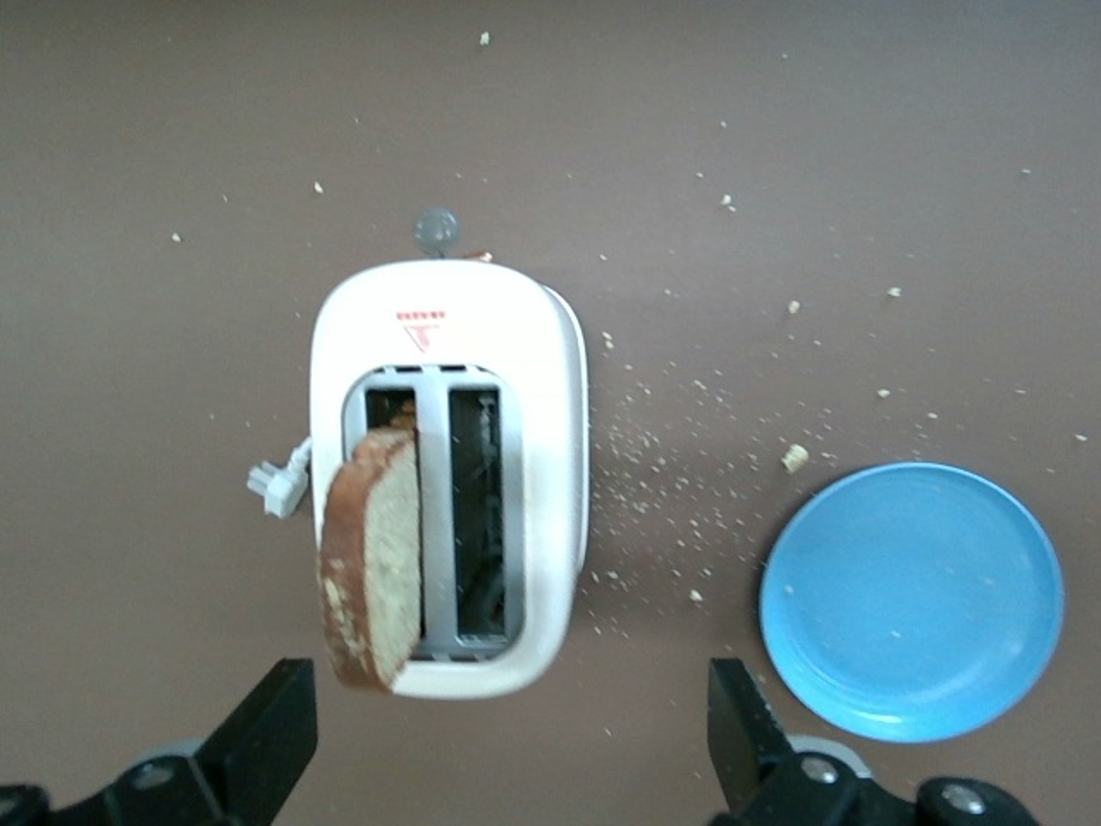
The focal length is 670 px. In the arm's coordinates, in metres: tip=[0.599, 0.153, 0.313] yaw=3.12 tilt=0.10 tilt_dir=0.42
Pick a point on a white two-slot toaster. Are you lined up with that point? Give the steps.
White two-slot toaster: at (551, 499)
Where the gripper would land: (566, 502)
Error right in the image ≈ -0.007 m
Error up in the image ≈ 0.003 m
Image right, in the arm's axes = (cos(yaw), sin(yaw)) = (cos(3.12), sin(3.12)) = (-1.000, 0.022)
Image up, in the arm's axes = (-sin(yaw), cos(yaw)) = (-0.022, -1.000)
Move = error right × image right + error up × image up = -0.007 × (-1.000, 0.022) + 0.003 × (-0.022, -1.000) = (0.007, -0.003) m
Goal = tip + move = (0.599, 0.153) + (0.007, -0.003) = (0.606, 0.150) m
Length of the move = √(0.007² + (-0.003)²) = 0.008 m
Lined up (within 0.02 m)? 0.008 < 0.02, so yes
